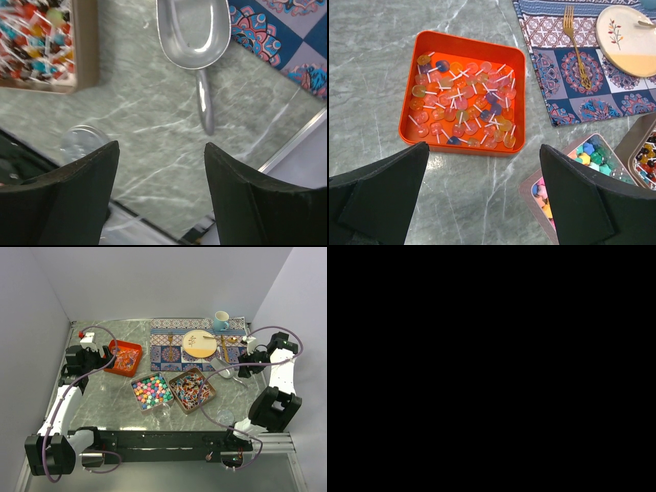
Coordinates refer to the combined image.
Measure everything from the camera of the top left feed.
What's the forward offset of the metal scoop at (193, 35) from the fingertips along the tool axis, in millimetres? Use a full sentence.
The metal scoop at (193, 35) lies ahead of the gripper tips, along the gripper axis, by 172 mm.
My fingers vs the metal scoop at (193, 35): how far apart, left to right, in millimetres? Use a full sentence.
I need to move sideways to line up with the metal scoop at (193, 35), and the move is 38 mm to the right.
